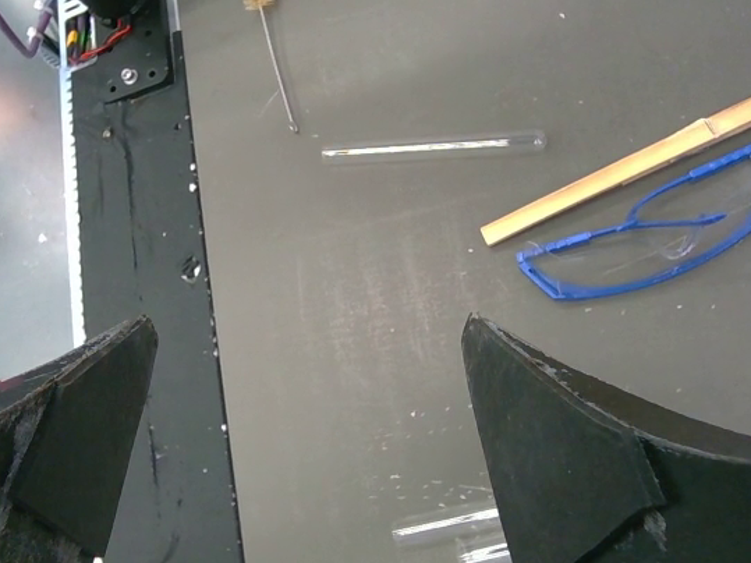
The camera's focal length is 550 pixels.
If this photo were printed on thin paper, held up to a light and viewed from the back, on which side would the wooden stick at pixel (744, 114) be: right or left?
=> Left
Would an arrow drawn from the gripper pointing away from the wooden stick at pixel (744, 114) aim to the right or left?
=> Left
